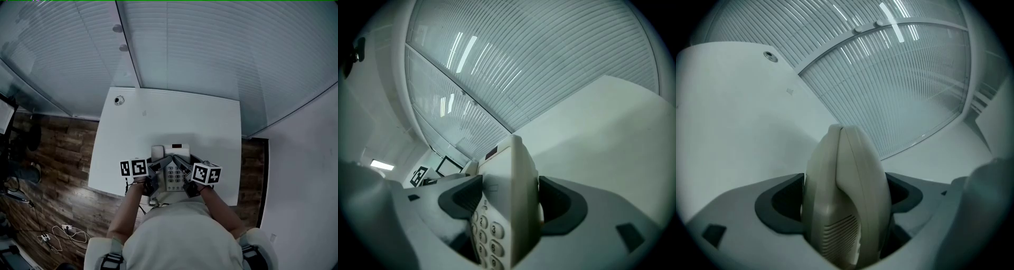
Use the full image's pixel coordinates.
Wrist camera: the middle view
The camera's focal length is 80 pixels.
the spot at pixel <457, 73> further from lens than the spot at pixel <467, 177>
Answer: Yes
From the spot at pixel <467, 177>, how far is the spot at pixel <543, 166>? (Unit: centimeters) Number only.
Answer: 15.3
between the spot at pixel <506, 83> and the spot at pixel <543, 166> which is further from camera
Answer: spot at pixel <506, 83>
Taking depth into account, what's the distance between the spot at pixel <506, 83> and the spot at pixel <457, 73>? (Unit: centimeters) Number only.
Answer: 33.4
